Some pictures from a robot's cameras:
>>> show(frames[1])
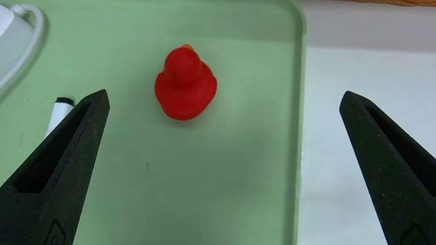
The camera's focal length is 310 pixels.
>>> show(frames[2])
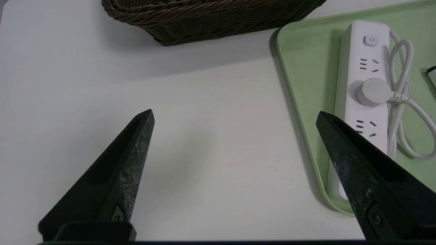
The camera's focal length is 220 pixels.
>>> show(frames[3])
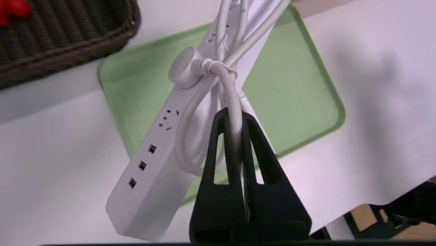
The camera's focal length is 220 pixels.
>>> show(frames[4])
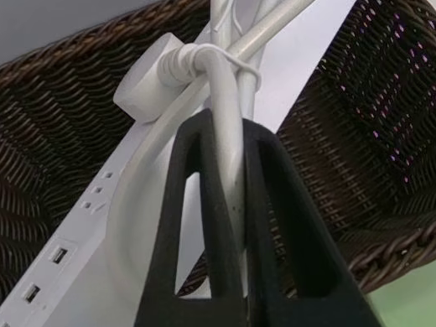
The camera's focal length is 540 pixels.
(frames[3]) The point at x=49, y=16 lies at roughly 35.6cm from the camera.
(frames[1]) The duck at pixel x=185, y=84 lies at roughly 21.0cm from the camera.
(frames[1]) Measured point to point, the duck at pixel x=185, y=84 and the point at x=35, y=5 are 18.6cm apart.
